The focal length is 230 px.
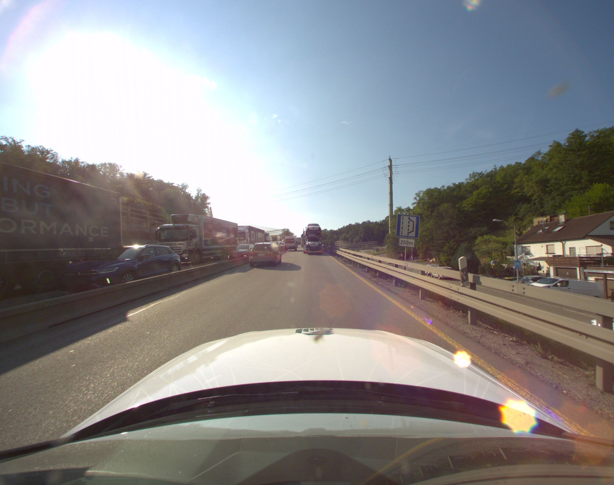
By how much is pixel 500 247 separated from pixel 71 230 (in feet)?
192

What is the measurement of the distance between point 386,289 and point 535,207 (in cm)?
7802

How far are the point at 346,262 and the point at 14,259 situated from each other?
1557cm

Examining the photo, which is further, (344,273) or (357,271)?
(357,271)

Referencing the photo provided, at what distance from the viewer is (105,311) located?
209 inches

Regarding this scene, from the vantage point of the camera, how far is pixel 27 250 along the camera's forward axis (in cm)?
721

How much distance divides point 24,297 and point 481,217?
88.1 m

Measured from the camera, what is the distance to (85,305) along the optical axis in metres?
5.01

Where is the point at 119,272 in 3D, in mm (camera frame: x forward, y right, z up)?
(7280, -6076, -974)

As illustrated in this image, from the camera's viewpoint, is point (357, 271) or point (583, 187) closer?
point (357, 271)

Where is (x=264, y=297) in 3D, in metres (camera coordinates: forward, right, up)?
(6.56, -1.32, -1.58)

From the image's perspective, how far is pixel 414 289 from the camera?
7.74 metres

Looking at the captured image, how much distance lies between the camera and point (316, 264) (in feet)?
52.3

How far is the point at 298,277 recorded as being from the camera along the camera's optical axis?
10.0 meters

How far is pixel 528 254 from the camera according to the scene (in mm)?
33697

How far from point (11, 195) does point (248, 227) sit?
26.1 m

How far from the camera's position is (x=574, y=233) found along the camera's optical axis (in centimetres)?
2734

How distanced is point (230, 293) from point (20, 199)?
708 centimetres

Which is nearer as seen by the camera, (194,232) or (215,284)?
(215,284)

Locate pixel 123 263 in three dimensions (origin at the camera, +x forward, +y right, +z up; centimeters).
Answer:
(757, -618, -74)

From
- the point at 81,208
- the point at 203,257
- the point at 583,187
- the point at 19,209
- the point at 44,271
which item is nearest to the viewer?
the point at 19,209

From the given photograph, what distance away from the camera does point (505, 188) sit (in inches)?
2804

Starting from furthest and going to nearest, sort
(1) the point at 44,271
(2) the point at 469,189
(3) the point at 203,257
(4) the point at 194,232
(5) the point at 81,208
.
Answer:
(2) the point at 469,189, (3) the point at 203,257, (4) the point at 194,232, (5) the point at 81,208, (1) the point at 44,271
